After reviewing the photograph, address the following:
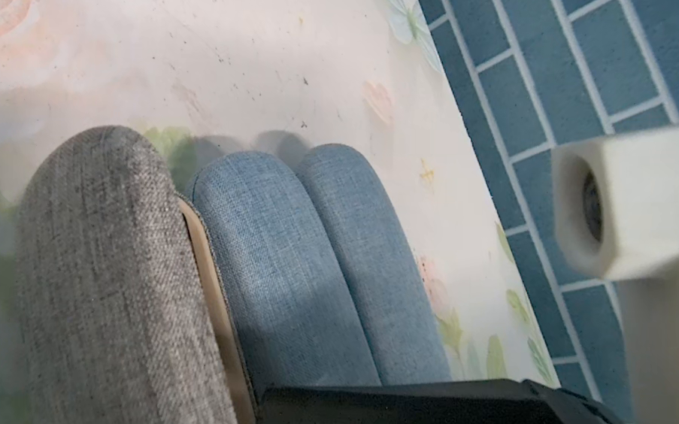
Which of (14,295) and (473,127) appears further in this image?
(473,127)

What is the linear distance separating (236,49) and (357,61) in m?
0.14

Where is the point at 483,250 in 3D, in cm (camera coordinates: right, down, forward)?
(11.2, 3.1, 46.9)

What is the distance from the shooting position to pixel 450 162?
47.2cm

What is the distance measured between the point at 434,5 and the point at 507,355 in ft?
1.13

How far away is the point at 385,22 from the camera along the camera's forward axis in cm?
45.1

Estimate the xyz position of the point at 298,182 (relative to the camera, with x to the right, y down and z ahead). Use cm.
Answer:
(-1.9, -1.1, 21.9)

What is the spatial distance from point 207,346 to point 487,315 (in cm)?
36.8

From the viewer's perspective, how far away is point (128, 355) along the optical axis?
0.09 meters

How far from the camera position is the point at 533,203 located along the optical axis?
56.8 cm

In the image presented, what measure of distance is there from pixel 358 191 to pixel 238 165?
0.224 ft

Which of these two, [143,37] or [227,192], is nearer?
[227,192]

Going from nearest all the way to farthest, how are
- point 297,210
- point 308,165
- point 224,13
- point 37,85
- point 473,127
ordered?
point 37,85 < point 297,210 < point 308,165 < point 224,13 < point 473,127

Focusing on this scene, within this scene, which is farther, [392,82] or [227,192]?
[392,82]

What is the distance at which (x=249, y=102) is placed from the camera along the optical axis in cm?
26.5

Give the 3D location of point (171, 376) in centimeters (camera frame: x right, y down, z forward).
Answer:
(-3.0, 2.8, 8.6)

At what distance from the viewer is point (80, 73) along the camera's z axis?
18.0cm

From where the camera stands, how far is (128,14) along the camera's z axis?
210 millimetres

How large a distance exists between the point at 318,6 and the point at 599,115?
0.976 ft

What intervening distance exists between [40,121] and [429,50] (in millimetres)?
412

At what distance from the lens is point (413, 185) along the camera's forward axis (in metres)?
0.40

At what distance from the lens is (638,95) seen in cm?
52.0

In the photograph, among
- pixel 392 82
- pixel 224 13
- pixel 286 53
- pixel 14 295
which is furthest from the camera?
pixel 392 82
